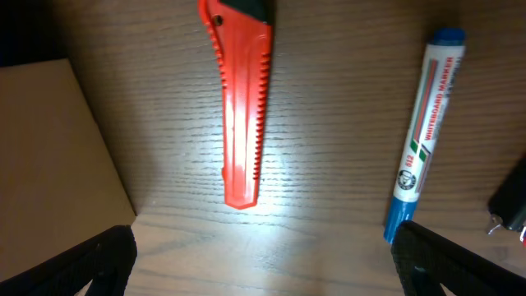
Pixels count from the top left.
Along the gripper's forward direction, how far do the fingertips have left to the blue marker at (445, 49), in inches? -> 2.5
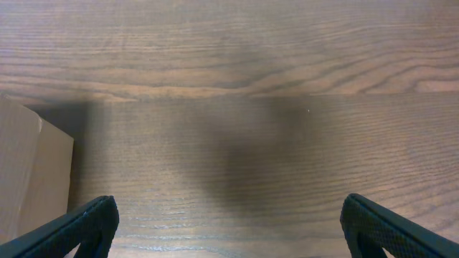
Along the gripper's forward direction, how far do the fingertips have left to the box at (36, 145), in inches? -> 3.8
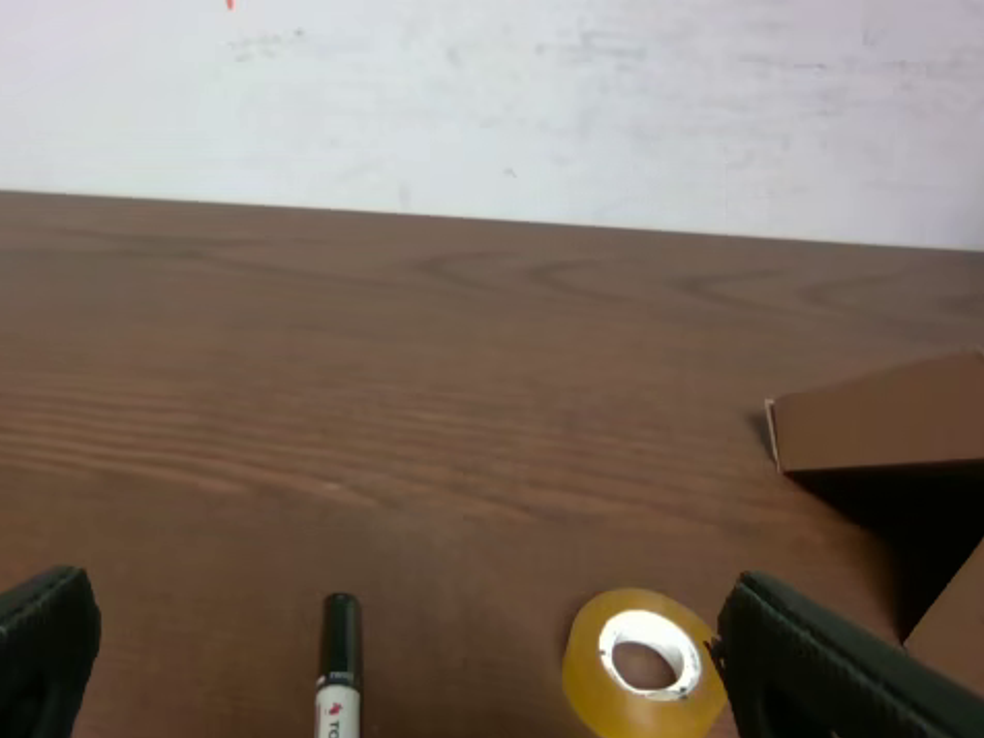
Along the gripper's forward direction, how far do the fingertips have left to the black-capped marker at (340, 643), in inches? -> 4.1
